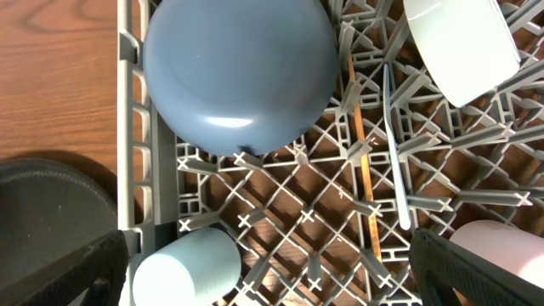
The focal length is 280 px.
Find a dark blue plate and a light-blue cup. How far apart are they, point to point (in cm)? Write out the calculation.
Dark blue plate: pixel (238, 69), depth ≈ 24.0 cm
Light-blue cup: pixel (184, 268), depth ≈ 22.2 cm
Offset in the image plane ≈ 17.1 cm
Depth offset = 24.0 - 22.2 = 1.8 cm
Distance = √(offset in the image plane² + depth offset²) = √(17.1² + 1.8²) = 17.2 cm
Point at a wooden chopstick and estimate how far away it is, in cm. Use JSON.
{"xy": [365, 170], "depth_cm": 28.3}
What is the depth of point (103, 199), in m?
0.35
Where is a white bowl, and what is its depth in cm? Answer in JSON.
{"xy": [460, 42], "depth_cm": 20.3}
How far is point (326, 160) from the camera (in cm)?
30.0
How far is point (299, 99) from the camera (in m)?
0.24
